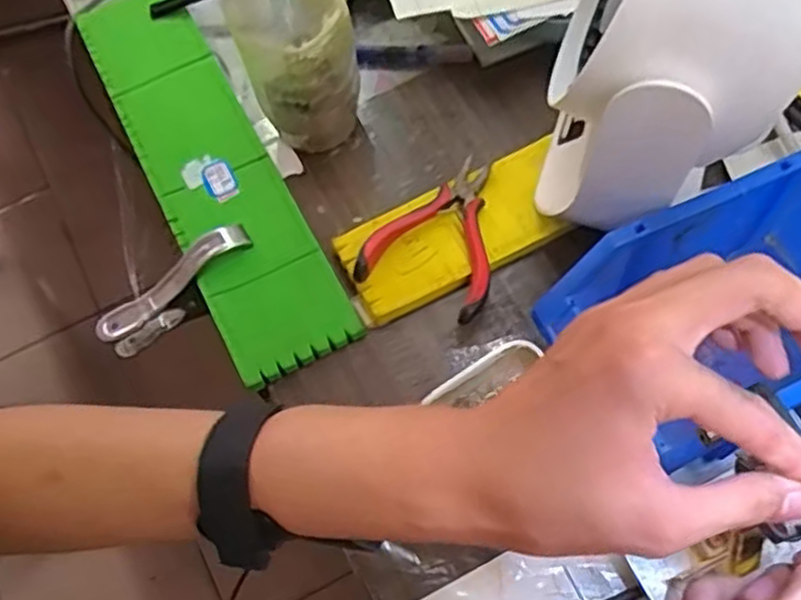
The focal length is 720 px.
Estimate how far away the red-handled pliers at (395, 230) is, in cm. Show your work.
Edges: (464, 163), (464, 324)
True span across the view ≈ 10.3 cm
Apparent span = 324 − 163 = 161 px
Depth = focal length × true span ÷ apparent span = 720 × 10.3 ÷ 161 = 46.1 cm
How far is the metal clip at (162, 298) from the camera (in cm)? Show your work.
Edges: (107, 345), (246, 234)
True span across the view ≈ 12.0 cm
Apparent span = √((246 − 107)² + (345 − 234)²) = 178 px
Depth = focal length × true span ÷ apparent span = 720 × 12.0 ÷ 178 = 48.5 cm
